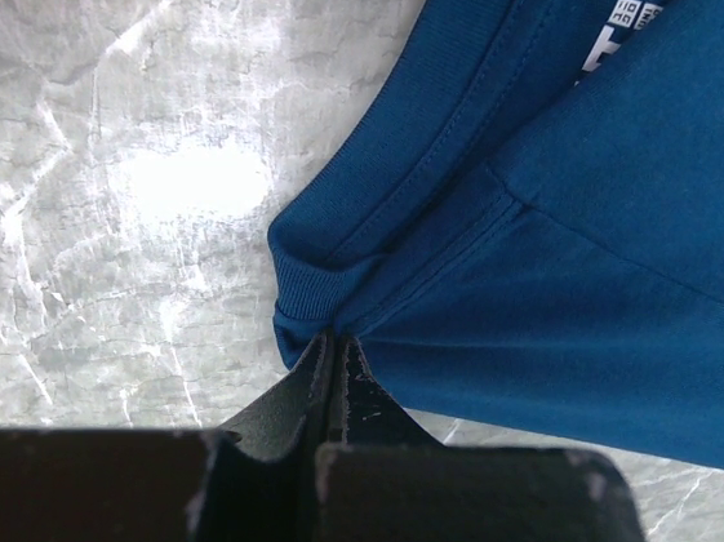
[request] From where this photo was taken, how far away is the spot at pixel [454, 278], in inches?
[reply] 5 in.
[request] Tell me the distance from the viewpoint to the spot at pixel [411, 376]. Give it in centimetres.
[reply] 15 cm.
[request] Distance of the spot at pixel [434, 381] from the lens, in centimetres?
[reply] 15 cm.
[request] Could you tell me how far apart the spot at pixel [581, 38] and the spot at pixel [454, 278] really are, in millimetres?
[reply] 65 mm.
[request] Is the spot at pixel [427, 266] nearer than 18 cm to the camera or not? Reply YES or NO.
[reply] YES.
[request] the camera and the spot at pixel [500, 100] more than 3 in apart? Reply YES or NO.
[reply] YES.
